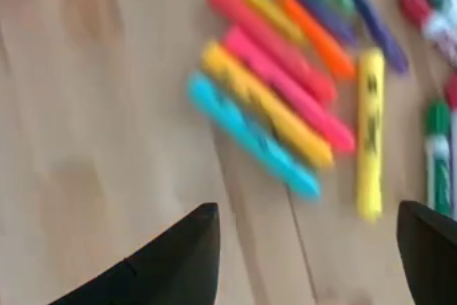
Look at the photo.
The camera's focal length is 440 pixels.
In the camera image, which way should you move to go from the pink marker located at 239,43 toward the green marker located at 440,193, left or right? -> right
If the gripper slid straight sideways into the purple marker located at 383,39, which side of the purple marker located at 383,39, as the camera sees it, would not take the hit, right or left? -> right
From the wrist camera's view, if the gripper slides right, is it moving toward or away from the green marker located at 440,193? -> toward
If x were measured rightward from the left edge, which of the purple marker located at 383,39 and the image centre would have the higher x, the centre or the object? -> the object
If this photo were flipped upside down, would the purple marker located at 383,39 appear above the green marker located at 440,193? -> no
